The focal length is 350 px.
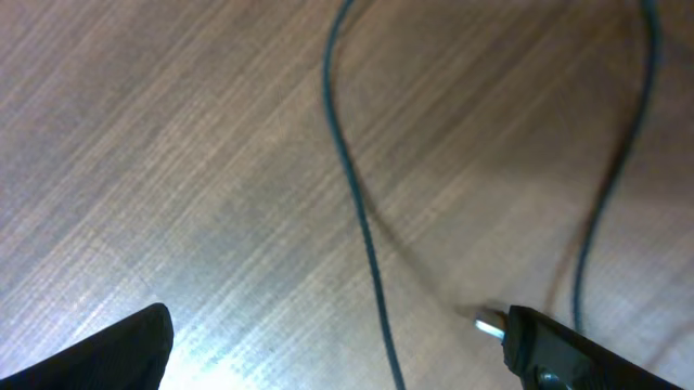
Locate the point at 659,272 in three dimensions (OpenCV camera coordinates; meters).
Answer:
(0.154, 0.038, 0.170)

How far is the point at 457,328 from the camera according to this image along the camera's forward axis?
0.180 m

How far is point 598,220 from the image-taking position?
0.567 ft

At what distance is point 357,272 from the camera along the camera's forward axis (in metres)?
0.186

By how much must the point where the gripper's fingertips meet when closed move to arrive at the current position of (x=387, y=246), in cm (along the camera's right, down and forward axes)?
(2.3, -0.8, 8.9)

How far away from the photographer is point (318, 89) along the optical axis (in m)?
0.189

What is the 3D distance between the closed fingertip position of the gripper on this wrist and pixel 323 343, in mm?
103

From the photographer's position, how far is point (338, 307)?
186 mm

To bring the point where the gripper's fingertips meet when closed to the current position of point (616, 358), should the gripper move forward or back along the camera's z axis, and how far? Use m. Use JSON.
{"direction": "back", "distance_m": 0.029}

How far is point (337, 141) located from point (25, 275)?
0.662 ft

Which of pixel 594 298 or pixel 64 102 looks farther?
pixel 64 102

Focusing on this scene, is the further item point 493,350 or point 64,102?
point 64,102

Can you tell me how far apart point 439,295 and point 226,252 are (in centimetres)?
11.7

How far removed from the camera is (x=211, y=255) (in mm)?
194

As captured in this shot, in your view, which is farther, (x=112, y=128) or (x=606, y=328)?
(x=112, y=128)

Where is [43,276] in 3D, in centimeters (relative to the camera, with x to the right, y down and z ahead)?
(-17.7, 4.9, 20.5)

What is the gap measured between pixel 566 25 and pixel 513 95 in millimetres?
44

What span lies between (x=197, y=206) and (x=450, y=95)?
0.149 m

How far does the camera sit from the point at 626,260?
0.562ft

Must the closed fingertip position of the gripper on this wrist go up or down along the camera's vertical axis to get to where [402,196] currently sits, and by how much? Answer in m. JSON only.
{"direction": "up", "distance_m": 0.034}

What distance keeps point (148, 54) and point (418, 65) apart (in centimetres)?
15.3

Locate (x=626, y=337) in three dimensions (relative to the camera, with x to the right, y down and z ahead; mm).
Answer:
(139, 70, 171)

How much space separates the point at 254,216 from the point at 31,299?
145mm

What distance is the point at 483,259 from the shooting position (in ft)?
0.586

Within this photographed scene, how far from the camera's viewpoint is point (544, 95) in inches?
6.95
